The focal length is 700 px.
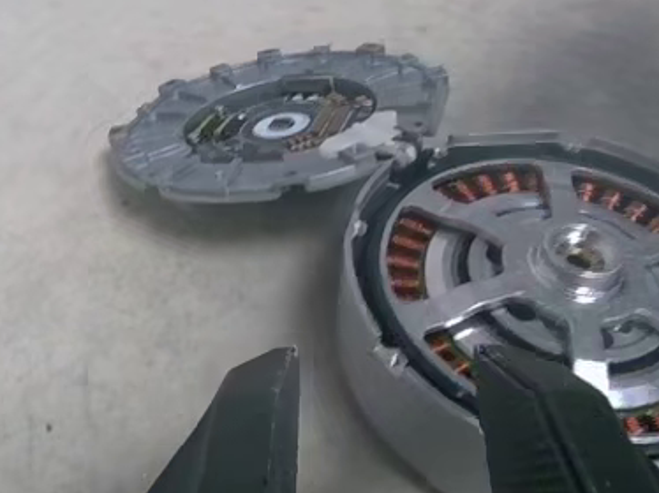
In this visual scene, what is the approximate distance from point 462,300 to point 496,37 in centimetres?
12.9

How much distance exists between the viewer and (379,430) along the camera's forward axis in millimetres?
104

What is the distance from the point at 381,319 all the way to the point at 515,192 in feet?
0.148

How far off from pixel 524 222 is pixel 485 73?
8.5 centimetres

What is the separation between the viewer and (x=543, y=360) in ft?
0.352

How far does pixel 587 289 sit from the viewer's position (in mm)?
111

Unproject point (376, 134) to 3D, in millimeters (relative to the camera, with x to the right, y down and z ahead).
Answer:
(9, -22, 144)

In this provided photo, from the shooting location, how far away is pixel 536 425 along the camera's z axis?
0.267 ft

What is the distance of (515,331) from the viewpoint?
0.104 meters

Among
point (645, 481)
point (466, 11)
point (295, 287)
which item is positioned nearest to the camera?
point (645, 481)

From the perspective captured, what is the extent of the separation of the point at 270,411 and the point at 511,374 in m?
0.034

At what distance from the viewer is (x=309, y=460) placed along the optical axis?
4.19 inches

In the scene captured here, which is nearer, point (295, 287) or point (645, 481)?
point (645, 481)

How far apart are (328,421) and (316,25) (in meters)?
0.133

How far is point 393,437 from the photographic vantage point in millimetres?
101

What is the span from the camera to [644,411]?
0.093 metres

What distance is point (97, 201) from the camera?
150 mm

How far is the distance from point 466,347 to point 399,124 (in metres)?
0.063

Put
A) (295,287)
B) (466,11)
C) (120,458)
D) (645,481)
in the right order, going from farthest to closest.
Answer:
(466,11)
(295,287)
(120,458)
(645,481)

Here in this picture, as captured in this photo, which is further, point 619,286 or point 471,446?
point 619,286

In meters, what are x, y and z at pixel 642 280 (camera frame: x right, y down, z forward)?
(0.052, 0.006, 0.116)

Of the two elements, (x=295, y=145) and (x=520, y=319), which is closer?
(x=520, y=319)

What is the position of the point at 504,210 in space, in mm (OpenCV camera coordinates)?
(32, -6, 129)
